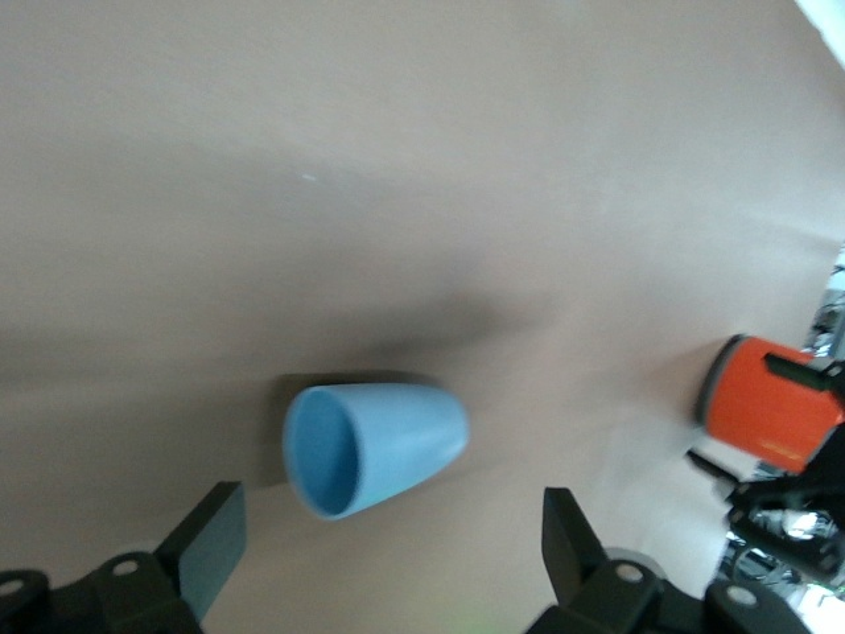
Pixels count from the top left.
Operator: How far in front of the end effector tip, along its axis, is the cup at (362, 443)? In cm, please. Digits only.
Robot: 11
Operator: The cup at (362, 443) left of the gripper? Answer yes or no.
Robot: Yes.
